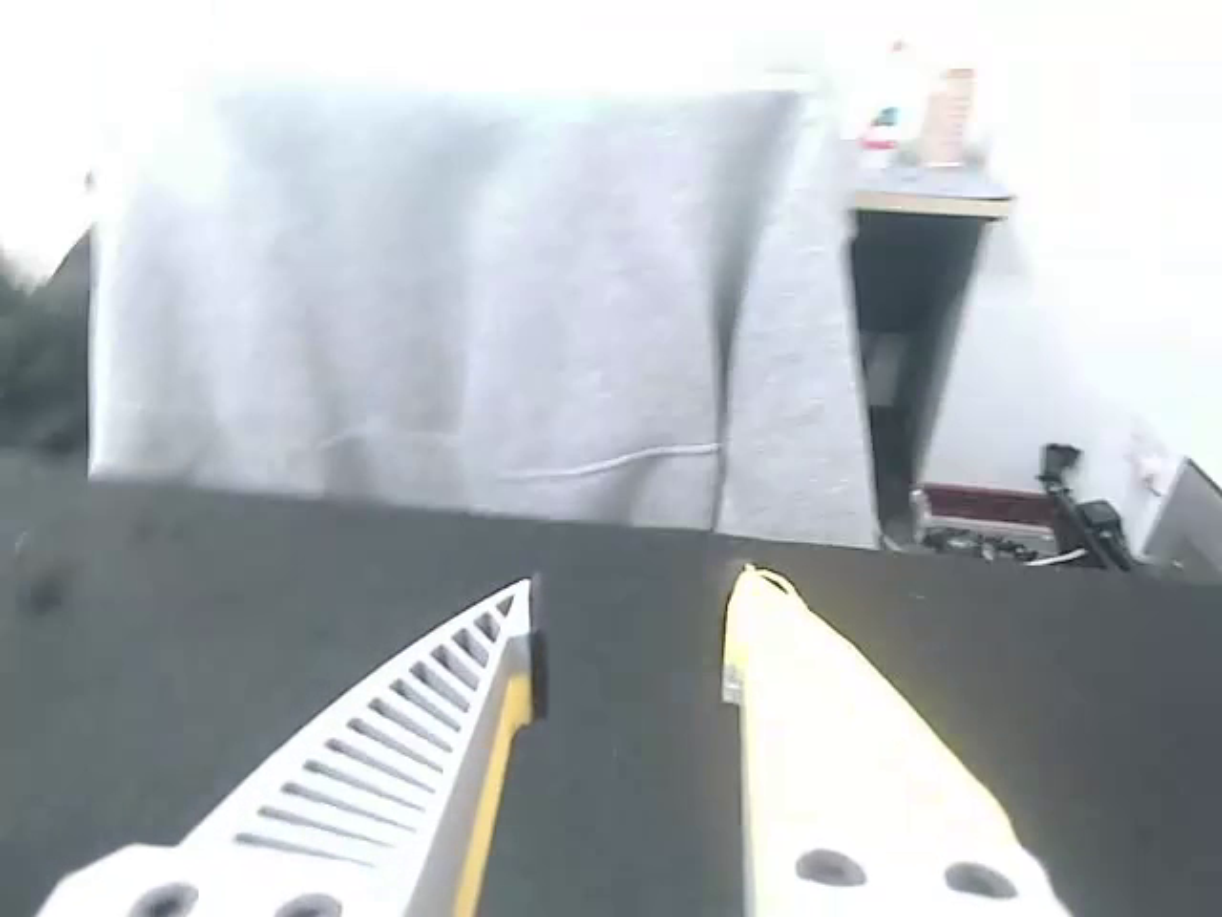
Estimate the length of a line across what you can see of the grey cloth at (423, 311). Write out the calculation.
Physical span ≈ 45.8 cm
Edge pixels: (95, 307), (851, 318)
Span in the image = √((851 - 95)² + (318 - 307)²) = 756 px
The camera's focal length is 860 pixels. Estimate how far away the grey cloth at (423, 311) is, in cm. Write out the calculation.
Distance from the camera = focal length × physical span / span in the image = 860 × 45.8 / 756 = 52.1 cm
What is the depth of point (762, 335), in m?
0.51
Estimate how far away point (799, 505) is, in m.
0.54
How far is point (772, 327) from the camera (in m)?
0.51
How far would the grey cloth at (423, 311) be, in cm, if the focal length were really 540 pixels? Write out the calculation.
Distance from the camera = focal length × physical span / span in the image = 540 × 45.8 / 756 = 32.7 cm
